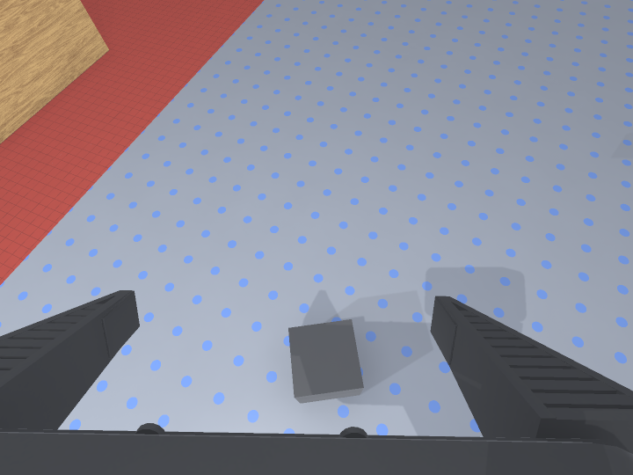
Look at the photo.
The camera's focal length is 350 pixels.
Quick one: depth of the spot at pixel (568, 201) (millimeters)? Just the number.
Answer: 414
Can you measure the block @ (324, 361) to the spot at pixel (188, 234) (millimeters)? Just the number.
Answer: 231
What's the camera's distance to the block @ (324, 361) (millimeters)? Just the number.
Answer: 285
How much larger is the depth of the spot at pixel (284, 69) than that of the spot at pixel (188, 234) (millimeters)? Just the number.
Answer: 145
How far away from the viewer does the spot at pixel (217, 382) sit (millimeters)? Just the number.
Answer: 333
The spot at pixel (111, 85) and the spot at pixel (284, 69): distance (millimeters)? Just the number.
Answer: 1423
